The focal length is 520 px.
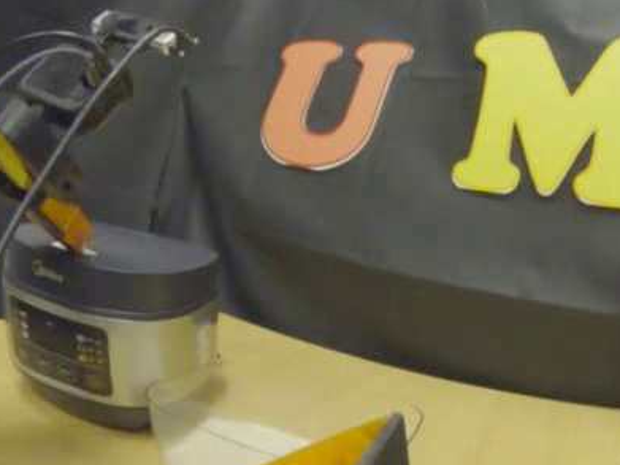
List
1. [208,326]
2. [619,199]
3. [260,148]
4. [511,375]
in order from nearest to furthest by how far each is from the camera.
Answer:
1. [208,326]
2. [619,199]
3. [511,375]
4. [260,148]

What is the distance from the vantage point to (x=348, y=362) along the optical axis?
2.904ft

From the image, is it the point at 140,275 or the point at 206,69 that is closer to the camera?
the point at 140,275

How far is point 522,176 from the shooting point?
76.0 centimetres

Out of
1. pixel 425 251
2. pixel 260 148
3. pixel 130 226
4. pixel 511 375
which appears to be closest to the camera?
pixel 511 375

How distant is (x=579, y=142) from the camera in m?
0.698

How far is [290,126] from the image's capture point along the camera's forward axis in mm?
1099

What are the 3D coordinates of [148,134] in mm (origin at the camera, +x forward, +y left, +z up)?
(1269, 430, 266)

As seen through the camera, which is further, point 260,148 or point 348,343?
point 260,148

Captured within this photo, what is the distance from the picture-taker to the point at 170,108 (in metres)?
1.284

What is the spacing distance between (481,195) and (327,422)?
0.468 m

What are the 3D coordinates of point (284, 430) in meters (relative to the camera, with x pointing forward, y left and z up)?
(0.551, 0.045, -0.244)

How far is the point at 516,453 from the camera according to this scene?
52.8 centimetres

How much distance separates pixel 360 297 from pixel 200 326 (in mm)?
447

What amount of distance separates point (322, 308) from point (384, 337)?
147 mm

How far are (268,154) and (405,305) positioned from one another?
0.481 meters

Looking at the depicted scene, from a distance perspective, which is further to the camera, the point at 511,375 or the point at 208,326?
the point at 511,375

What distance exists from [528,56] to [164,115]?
2.943ft

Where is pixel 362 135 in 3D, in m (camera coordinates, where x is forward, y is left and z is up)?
(0.975, -0.094, 0.206)

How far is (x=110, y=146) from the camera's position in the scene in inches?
48.67

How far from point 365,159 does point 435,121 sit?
15.4cm

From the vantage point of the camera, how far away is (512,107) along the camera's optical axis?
782 mm

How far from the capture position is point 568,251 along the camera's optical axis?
2.284 feet
